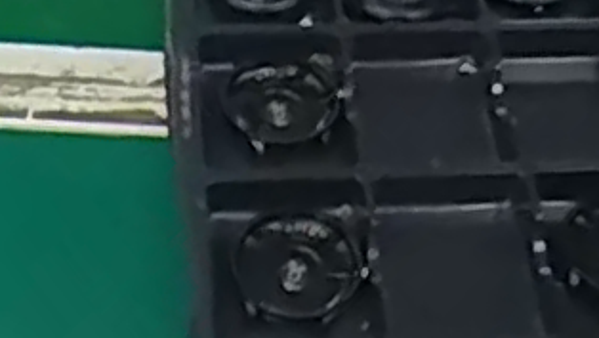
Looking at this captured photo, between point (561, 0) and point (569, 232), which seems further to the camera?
point (561, 0)

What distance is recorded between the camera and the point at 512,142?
16.59 inches

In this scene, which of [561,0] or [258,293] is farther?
[561,0]

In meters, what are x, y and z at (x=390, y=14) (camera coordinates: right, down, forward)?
(0.038, -0.065, 0.462)

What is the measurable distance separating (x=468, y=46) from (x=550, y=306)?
0.121 metres

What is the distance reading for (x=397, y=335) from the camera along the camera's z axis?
1.203ft

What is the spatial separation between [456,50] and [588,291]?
121 mm

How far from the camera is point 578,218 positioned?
1.333 feet

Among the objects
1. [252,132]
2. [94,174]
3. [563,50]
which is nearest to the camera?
[252,132]

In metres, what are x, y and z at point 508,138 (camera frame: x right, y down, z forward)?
(0.080, -0.012, 0.423)

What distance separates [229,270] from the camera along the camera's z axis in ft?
1.233

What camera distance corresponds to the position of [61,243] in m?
0.790

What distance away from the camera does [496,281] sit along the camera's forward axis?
1.256ft

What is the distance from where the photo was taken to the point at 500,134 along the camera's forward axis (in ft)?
1.397

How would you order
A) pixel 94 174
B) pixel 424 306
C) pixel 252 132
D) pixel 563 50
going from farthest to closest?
1. pixel 94 174
2. pixel 563 50
3. pixel 252 132
4. pixel 424 306

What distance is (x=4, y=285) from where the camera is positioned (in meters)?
0.811

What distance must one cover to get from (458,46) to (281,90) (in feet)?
0.255

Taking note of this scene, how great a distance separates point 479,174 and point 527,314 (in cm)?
5.9

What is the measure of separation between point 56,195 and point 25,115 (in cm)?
35.9

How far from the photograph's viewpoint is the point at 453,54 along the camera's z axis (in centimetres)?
45.8

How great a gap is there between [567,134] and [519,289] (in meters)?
0.076

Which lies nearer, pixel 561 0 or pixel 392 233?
pixel 392 233

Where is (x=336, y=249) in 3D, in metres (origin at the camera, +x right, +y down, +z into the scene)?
(0.013, 0.028, 0.391)
